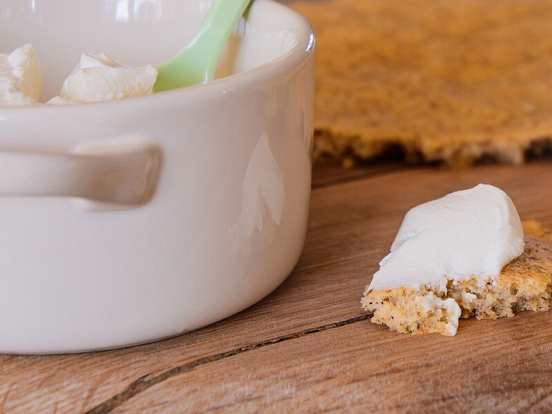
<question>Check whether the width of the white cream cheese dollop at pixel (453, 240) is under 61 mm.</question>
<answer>Yes</answer>
